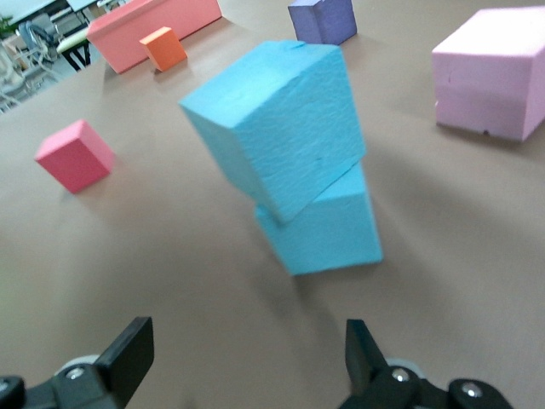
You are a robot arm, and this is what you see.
Query: How far back from the lens is the spot at (485,311)? Tell me briefly.
Result: Relative to the camera, the spot at (485,311) sits at a depth of 0.161 m.
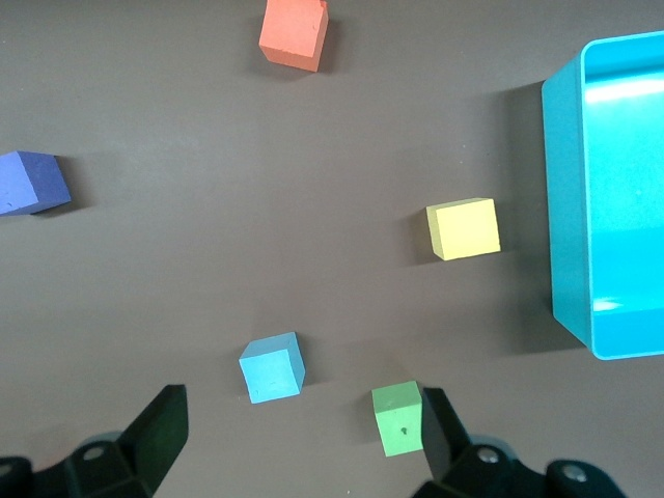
Query: How far back from the lens is the spot at (85,239)? Tell me briefly.
Result: Relative to the camera, the spot at (85,239) sits at a depth of 0.523 m.
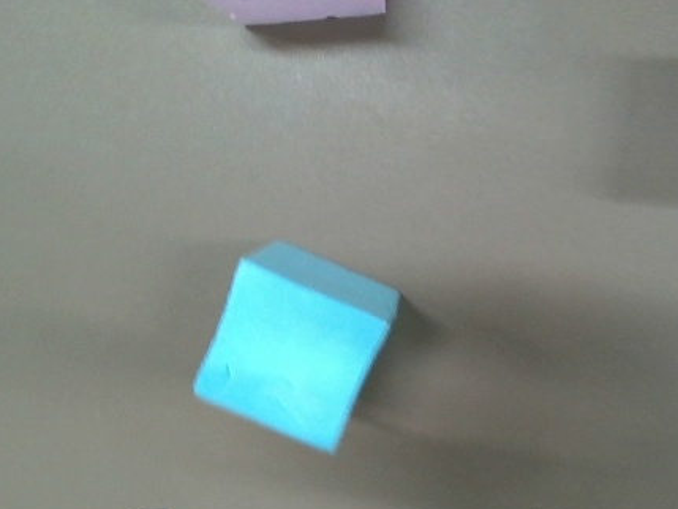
Query: How far back from the lens is the spot at (672,33)? Tell me briefly.
Result: Relative to the camera, the spot at (672,33) sits at a depth of 0.254 m.
